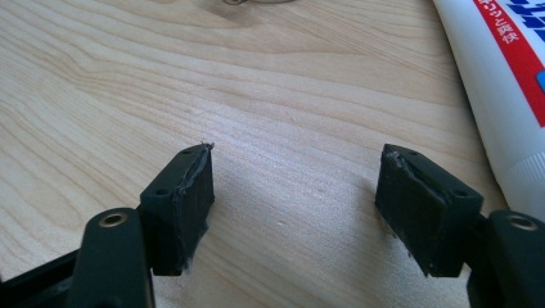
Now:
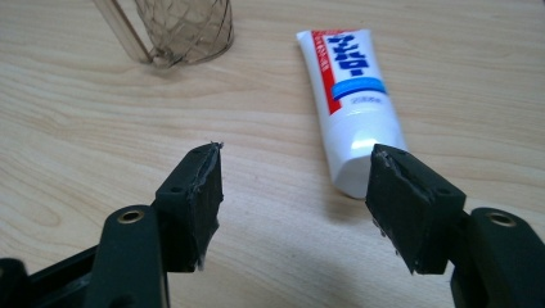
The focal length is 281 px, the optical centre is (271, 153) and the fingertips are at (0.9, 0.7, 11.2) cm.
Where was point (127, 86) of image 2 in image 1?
[177, 24]
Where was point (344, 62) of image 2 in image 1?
[541, 31]
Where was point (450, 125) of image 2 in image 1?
out of view
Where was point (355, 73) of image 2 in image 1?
out of view
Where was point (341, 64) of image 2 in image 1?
[539, 35]
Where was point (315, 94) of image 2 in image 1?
[473, 76]
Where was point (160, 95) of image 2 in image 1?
[223, 44]
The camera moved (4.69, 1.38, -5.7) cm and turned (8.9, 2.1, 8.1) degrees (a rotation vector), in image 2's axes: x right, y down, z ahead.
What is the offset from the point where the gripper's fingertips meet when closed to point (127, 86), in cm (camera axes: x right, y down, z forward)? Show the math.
Match in image 1: (177, 24)
Lens distortion: small
With the camera's turn undone = (177, 24) rotated by (-8.9, -2.1, -8.1) degrees = (157, 87)
Parallax in x = 157 - 127 = 30 px
Pixels from centre = 157 - 271 = -114 px
Depth = (focal length * move right - pixels from centre * move ahead) / parallax = (281 * 4.69 - (-114) * (-5.7)) / 30 = (1317.89 - 649.8) / 30 = 668.09 / 30 = 22.3 cm
Right of the camera: about -11.6 cm
Down from the camera: about -5.4 cm
Offset = (right, down, depth) - fingertips = (-11.6, -5.4, 22.3) - (0.9, 0.7, 11.2) = (-12.5, -6.1, 11.1) cm
Between the fingers? no
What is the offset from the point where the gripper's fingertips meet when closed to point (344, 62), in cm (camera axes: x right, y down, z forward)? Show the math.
Match in image 1: (541, 31)
Lens distortion: small
With the camera's turn undone = (541, 31) rotated by (-8.9, -2.1, -8.1) degrees = (492, 51)
Parallax in x = 492 - 344 = 148 px
Pixels from centre = 492 - 271 = 221 px
Depth = (focal length * move right - pixels from centre * move ahead) / parallax = (281 * 4.69 - 221 * (-5.7)) / 148 = (1317.89 - (-1259.7)) / 148 = 2577.59 / 148 = 17.4 cm
Right of the camera = (x - centre x) * depth / focal length = (344 - 271) * 17.4 / 281 = 4.5 cm
Down from the camera = (y - centre y) * depth / focal length = (62 - 153) * 17.4 / 281 = -5.6 cm
Offset = (right, down, depth) - fingertips = (4.5, -5.6, 17.4) - (0.9, 0.7, 11.2) = (3.6, -6.3, 6.2) cm
Between the fingers? no
